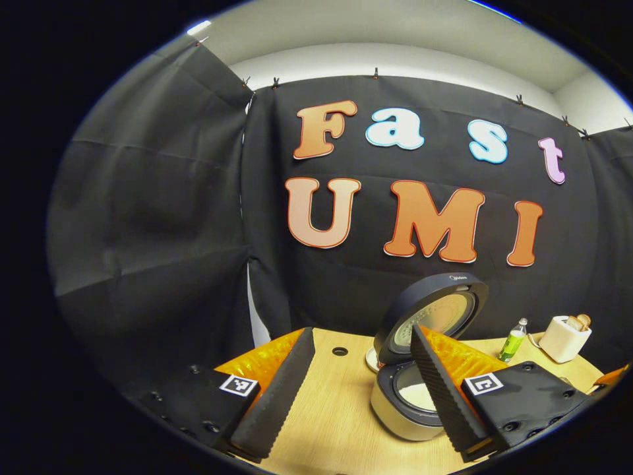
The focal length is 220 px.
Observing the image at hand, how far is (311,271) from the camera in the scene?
36.43 inches

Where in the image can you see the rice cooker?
(398, 406)

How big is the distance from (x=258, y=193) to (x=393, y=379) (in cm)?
97.2

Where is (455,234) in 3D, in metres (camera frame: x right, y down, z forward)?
(0.497, -0.014, 0.642)

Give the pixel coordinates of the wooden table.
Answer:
[331, 421]

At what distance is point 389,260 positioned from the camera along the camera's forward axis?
76.6cm

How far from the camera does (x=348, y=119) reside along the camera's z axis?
2.569 feet

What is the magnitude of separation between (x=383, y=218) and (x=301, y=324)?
2.503ft

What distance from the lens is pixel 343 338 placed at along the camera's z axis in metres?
0.773

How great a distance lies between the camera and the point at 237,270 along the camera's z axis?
927mm

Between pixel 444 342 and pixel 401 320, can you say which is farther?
pixel 401 320

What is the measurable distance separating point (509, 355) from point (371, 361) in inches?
19.48

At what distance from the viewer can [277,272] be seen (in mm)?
1058

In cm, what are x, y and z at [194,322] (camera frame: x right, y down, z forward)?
(-47.8, 35.2, 64.3)

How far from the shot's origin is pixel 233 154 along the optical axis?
90.6 cm

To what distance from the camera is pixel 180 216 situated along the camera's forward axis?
623 millimetres

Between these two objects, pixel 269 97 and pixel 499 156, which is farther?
pixel 269 97

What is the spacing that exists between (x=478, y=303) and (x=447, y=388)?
0.382 meters

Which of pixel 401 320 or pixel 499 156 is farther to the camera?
pixel 499 156
